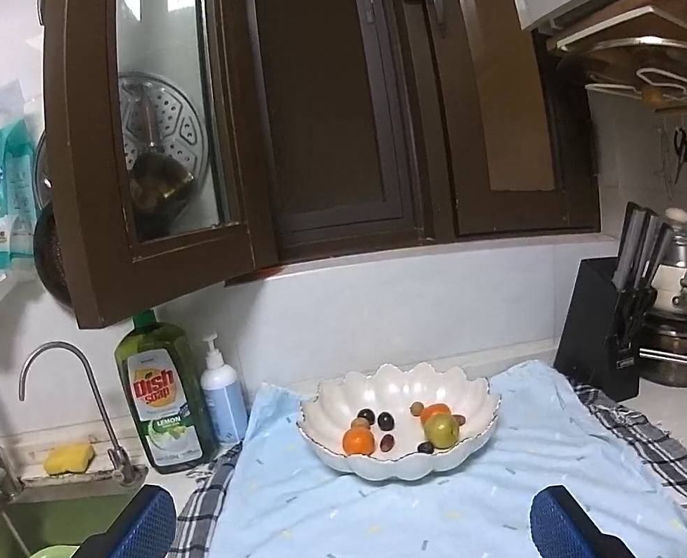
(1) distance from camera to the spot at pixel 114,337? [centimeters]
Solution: 65.3 centimeters
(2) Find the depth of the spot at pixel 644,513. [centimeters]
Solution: 34.4 centimeters
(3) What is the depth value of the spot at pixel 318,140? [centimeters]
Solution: 81.8 centimeters
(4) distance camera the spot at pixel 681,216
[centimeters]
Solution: 62.8 centimeters
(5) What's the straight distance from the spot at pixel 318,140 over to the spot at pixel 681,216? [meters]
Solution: 0.711 meters
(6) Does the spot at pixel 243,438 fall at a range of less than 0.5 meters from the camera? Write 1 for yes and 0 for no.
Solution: 0
